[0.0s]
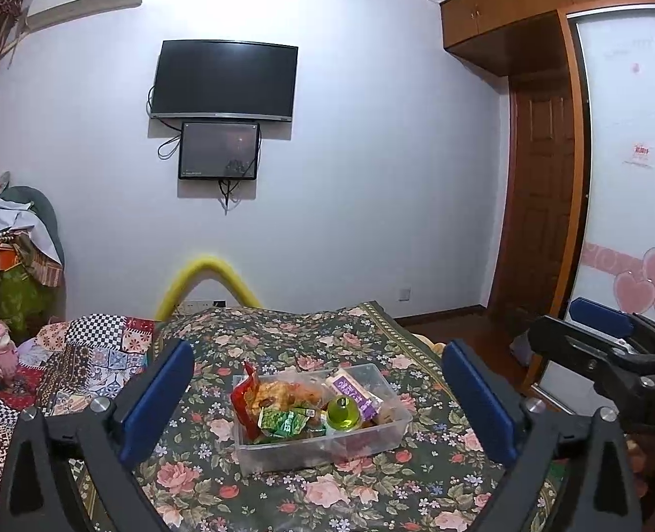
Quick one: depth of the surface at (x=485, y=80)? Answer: About 5.9 ft.
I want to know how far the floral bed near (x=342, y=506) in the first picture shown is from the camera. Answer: About 1.0 ft.
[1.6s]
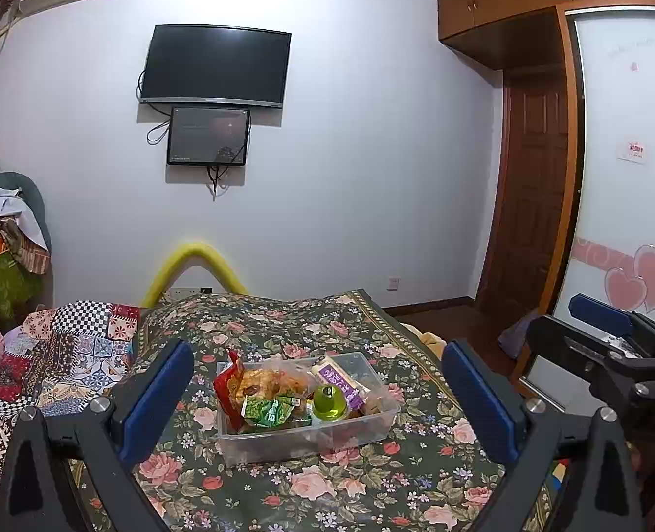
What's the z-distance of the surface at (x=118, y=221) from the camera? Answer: About 4.1 ft.
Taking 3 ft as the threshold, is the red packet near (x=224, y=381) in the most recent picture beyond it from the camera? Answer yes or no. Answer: No.
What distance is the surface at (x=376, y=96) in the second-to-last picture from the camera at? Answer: About 5.1 ft.
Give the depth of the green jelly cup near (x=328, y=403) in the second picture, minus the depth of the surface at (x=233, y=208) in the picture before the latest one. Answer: -3.6 ft.
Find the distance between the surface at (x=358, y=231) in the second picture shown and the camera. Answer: About 5.9 ft.
